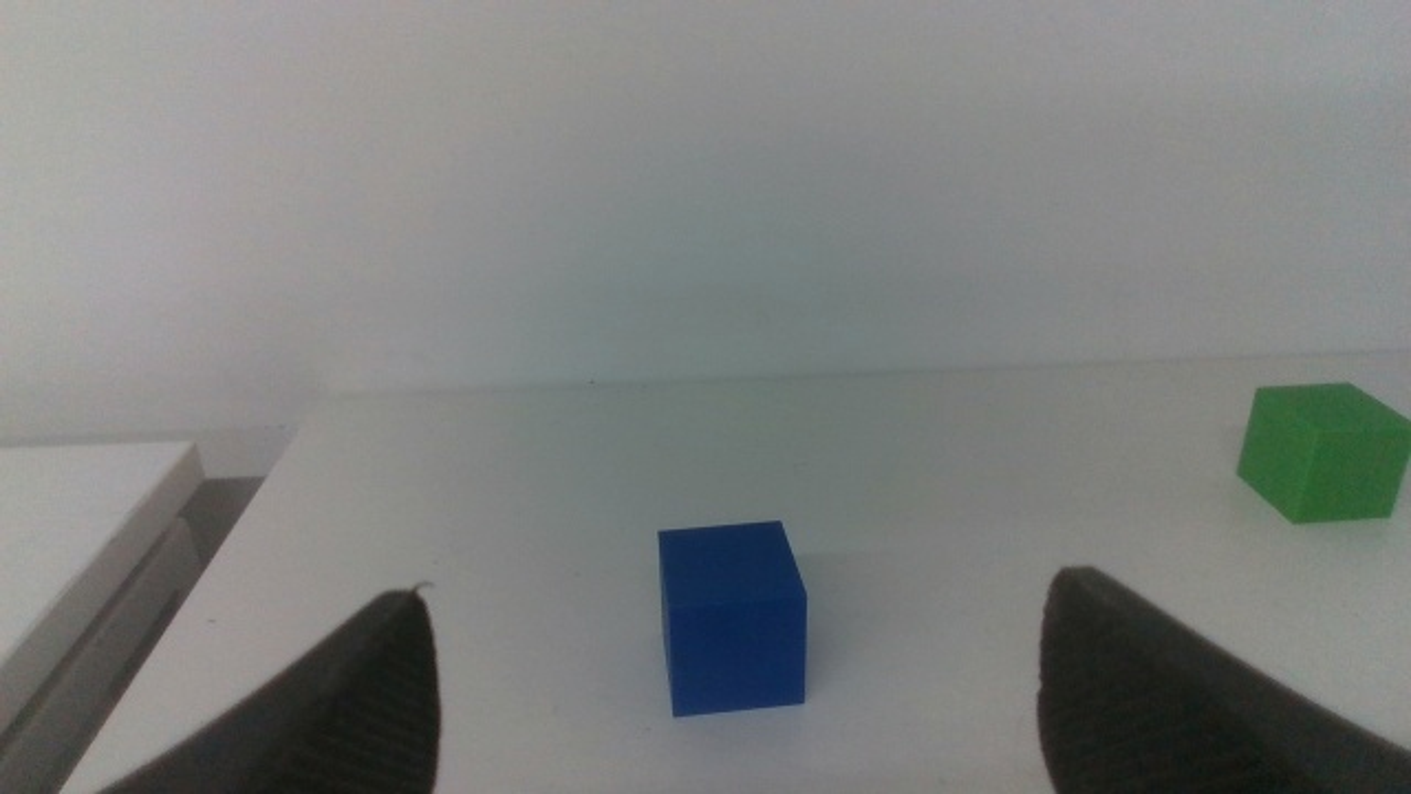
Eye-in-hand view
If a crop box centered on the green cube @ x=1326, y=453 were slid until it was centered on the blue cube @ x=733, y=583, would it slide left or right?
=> Left.
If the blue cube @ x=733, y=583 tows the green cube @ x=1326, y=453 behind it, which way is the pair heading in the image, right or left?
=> Left.
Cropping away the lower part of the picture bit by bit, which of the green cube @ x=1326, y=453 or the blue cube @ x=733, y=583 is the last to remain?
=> The green cube.
